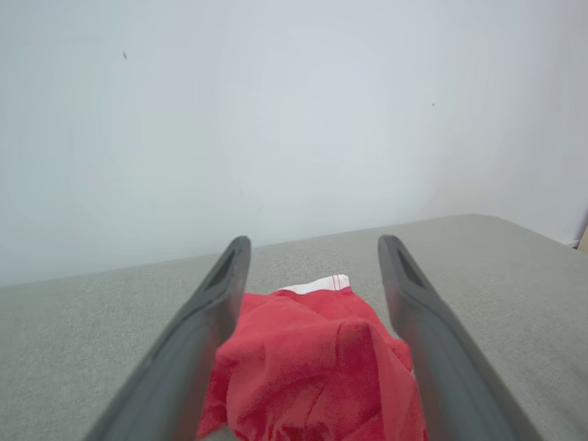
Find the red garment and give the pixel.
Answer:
(310, 367)

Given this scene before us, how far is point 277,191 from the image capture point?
0.63 meters

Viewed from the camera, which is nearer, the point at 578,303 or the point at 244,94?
the point at 578,303

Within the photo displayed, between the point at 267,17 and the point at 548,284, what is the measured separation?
571mm

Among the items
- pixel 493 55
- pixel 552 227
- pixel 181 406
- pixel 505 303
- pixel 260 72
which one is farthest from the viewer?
pixel 552 227

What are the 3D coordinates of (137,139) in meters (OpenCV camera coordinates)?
(-0.244, -0.127, 0.514)

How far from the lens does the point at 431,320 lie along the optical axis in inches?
2.77

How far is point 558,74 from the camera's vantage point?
2.655 ft

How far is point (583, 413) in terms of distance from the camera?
0.22 meters

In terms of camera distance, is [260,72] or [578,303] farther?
[260,72]

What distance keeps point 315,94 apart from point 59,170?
436mm

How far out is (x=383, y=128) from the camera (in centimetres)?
67.0

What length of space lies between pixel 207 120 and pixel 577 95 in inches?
40.99

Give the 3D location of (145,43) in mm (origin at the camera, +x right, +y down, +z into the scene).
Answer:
(-214, -256, 474)

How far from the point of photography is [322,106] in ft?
1.99

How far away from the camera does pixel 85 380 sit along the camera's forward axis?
0.782 feet

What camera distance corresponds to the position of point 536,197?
0.96 metres

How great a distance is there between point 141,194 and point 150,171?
1.69 inches
